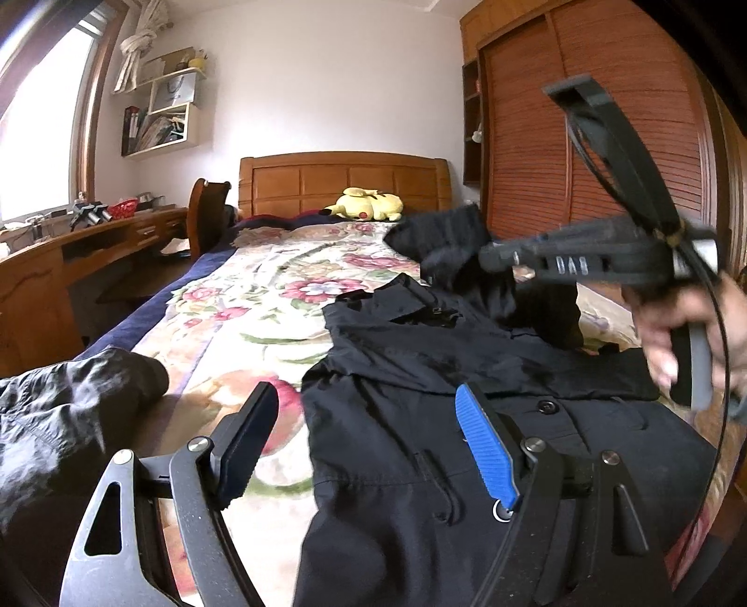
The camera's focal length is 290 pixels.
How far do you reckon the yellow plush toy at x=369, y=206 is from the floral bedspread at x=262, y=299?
112.8 cm.
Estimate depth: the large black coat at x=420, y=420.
27.2 cm.
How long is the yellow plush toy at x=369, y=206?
38.4 cm.
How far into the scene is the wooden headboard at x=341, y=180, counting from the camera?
166.7 cm.
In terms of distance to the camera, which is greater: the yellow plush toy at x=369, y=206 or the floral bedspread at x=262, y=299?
The yellow plush toy.
